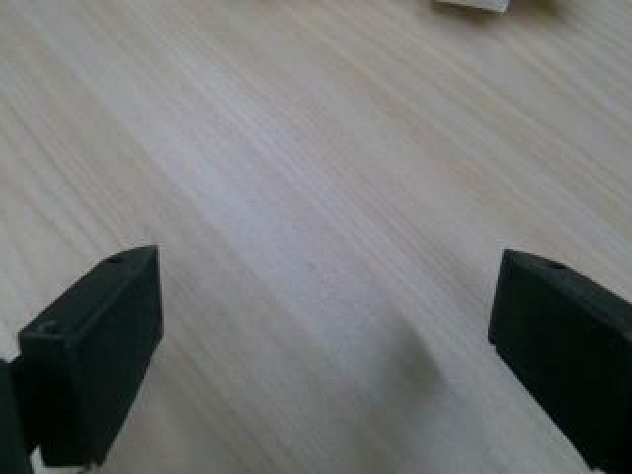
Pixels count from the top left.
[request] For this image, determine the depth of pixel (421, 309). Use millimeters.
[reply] 122 millimeters.
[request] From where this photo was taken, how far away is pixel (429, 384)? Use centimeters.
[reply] 11.4 centimeters.
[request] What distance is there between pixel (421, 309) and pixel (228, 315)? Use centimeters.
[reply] 5.3 centimeters.
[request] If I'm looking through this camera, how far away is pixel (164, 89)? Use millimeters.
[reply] 135 millimeters.
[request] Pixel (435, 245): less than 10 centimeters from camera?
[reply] No.
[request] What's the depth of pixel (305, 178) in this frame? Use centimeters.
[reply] 13.2 centimeters.
